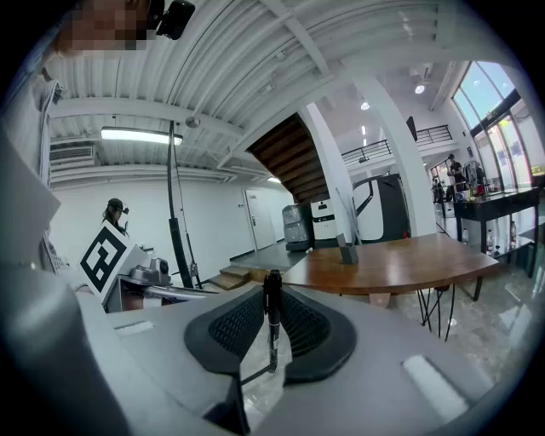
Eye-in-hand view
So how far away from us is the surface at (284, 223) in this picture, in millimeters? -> 2903 mm.
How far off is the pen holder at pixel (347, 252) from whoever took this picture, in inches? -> 23.3 in.
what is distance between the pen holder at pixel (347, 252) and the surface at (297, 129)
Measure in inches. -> 92.0 in.
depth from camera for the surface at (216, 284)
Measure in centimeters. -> 235.0 cm.
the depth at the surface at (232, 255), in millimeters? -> 3244 mm.
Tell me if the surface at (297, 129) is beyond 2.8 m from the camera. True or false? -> False.
